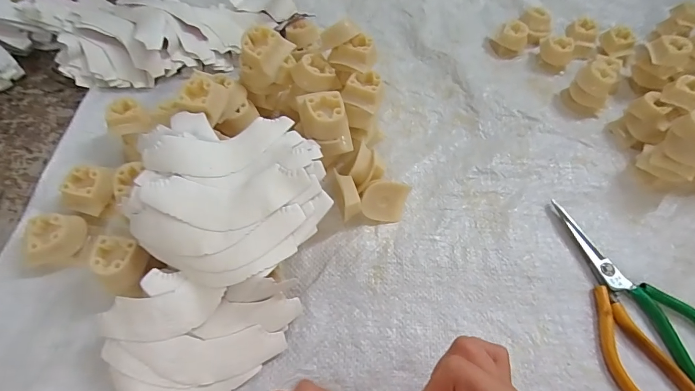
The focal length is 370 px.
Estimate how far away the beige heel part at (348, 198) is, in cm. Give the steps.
Endpoints: (335, 168), (352, 216)
Real size: about 4.8 cm
Apparent size = sqrt((352 - 335)^2 + (216 - 168)^2) = 51 px
Distance from the camera = focal length * real size / apparent size = 370 * 4.8 / 51 = 34.8 cm
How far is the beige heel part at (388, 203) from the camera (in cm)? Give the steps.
Endpoints: (361, 201), (405, 201)
Real size: about 4.2 cm
Apparent size = 405 - 361 = 44 px
Distance from the camera = focal length * real size / apparent size = 370 * 4.2 / 44 = 35.3 cm
